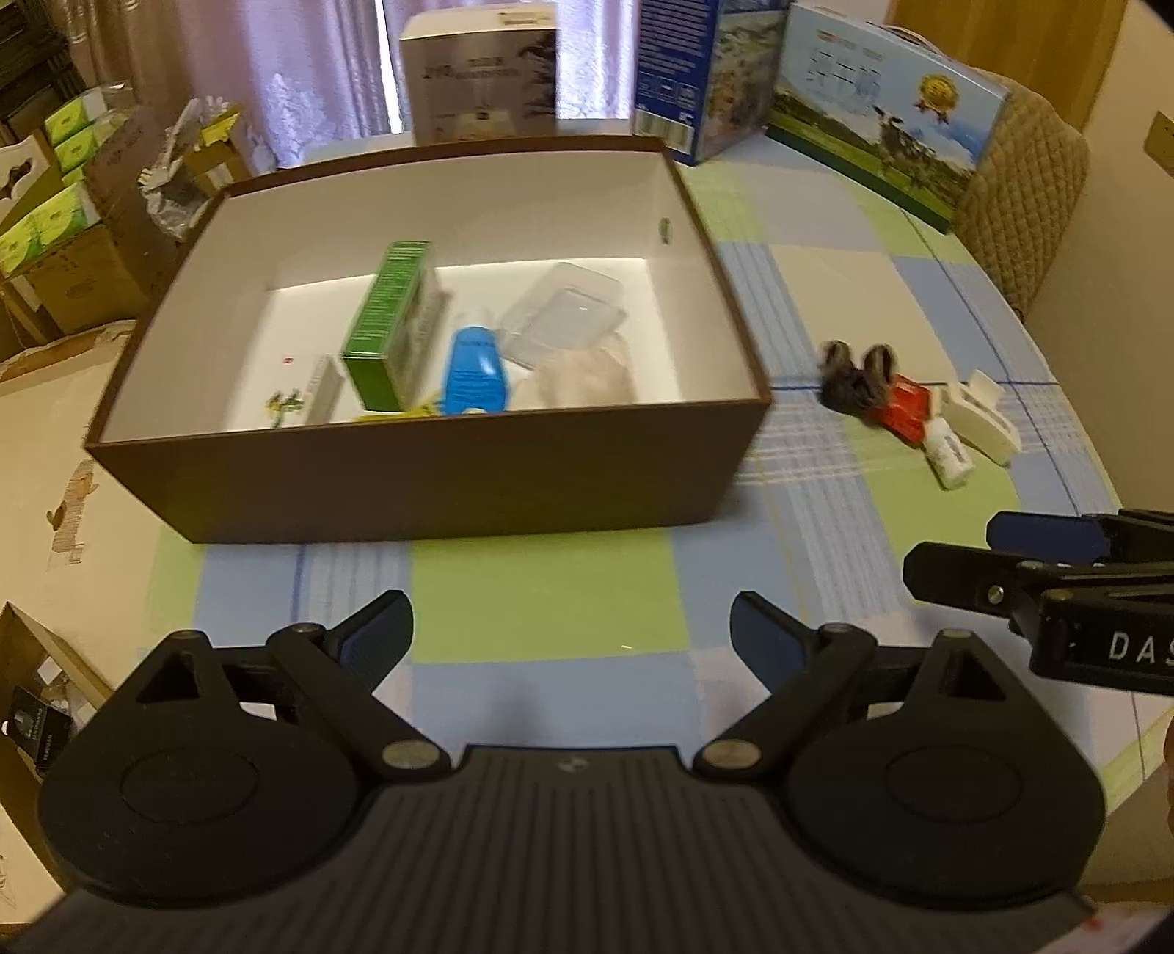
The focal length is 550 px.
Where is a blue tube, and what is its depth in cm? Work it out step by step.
Position in the image: (476, 370)
Endpoints: (445, 370), (505, 370)
Size in pixels = 505 − 445 = 60 px
Actual size ≈ 3.9 cm
Distance = focal length × actual size / size in pixels = 550 × 3.9 / 60 = 35.8 cm
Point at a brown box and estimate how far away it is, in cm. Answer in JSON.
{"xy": [440, 484], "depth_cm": 25.3}
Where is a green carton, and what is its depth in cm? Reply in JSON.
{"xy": [385, 326], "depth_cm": 31.8}
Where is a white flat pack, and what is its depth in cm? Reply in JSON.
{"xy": [315, 385], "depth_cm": 33.1}
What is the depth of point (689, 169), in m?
0.536
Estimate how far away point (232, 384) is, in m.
0.362
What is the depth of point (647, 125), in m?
0.532
